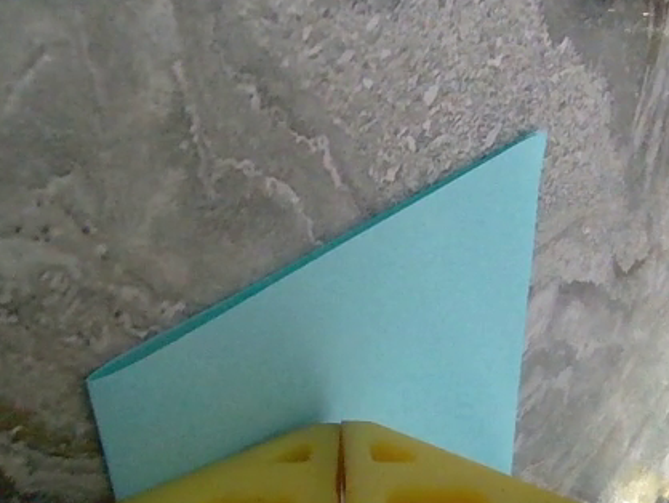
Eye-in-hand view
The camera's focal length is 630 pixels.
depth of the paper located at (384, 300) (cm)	9.7
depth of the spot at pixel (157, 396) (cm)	6.8
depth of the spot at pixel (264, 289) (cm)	7.7
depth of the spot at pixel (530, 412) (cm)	17.0
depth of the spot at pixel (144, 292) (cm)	6.4
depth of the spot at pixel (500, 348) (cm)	13.8
